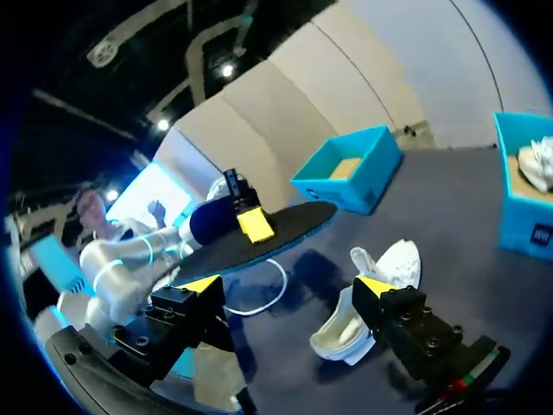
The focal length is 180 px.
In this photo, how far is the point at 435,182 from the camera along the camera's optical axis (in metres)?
0.40

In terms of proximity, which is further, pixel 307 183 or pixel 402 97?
pixel 402 97

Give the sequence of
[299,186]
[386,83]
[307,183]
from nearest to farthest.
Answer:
[307,183]
[299,186]
[386,83]

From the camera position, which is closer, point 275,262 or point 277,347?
point 277,347

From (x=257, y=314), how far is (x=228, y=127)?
183.2cm

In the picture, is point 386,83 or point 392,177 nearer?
point 392,177

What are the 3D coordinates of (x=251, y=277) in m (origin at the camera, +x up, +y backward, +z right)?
(-0.285, -0.759, -0.168)

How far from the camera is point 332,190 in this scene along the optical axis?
580 millimetres

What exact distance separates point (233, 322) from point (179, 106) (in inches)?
204.28

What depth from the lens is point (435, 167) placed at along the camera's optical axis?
16.85 inches

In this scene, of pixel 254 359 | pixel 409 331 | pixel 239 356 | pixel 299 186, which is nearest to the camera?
pixel 409 331

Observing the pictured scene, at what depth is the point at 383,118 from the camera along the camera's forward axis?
183.8 cm

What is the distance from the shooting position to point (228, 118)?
5.748 feet

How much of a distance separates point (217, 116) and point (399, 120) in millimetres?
2206

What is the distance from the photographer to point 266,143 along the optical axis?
6.467ft

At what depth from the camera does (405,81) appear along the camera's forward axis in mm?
1342

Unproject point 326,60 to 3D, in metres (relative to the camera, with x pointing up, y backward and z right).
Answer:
(1.768, -1.541, 0.434)

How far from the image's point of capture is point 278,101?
1.94 metres

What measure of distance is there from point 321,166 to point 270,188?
1.22 m

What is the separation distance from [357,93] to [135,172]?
17.156ft

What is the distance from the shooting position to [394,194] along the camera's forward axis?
0.50 m

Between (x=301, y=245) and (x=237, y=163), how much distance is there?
141.9 cm

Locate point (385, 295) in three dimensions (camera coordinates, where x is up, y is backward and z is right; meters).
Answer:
(-0.039, -0.070, 0.045)
